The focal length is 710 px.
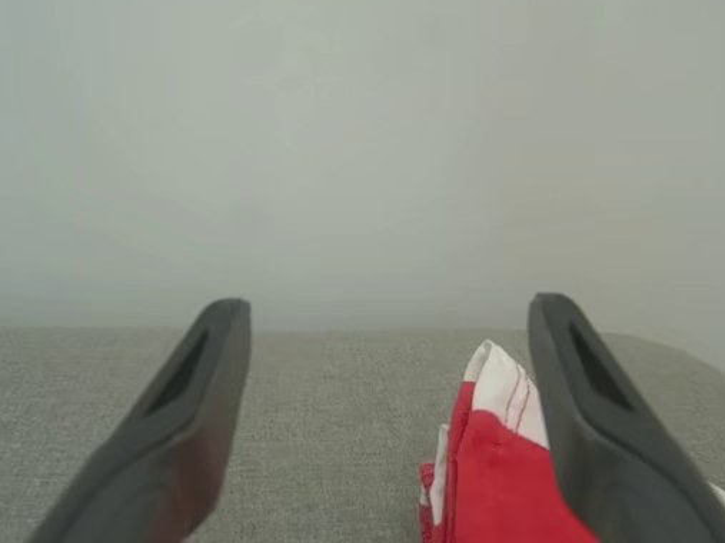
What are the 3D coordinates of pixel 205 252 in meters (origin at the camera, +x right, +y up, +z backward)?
(-0.106, 0.013, -0.484)

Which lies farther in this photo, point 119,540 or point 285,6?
point 285,6

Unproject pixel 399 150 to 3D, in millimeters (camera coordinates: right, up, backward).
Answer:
(24, 80, -462)

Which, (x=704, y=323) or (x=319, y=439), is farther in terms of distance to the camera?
(x=704, y=323)

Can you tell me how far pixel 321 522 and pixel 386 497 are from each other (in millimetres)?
29

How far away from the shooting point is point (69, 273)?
1.570ft

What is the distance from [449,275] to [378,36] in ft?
0.607

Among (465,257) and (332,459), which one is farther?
(465,257)

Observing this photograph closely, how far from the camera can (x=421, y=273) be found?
1.698 feet

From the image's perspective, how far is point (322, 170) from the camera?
46.3 cm

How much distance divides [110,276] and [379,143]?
201 millimetres

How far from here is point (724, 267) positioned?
21.35 inches

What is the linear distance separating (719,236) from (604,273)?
0.094 metres

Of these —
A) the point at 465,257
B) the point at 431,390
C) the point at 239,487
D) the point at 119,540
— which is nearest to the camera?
the point at 119,540

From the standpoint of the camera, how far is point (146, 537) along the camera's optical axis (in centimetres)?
7.6

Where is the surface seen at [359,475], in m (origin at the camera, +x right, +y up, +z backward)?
(-0.001, -0.080, -0.281)

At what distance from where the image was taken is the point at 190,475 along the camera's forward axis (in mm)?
87

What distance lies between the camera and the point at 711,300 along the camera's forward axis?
0.559m

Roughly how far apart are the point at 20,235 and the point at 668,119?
0.435m

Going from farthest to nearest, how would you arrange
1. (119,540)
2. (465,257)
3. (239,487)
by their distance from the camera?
(465,257) > (239,487) > (119,540)

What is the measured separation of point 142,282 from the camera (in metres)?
0.490

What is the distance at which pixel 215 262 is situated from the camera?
0.489m

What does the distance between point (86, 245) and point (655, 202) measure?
0.397 m
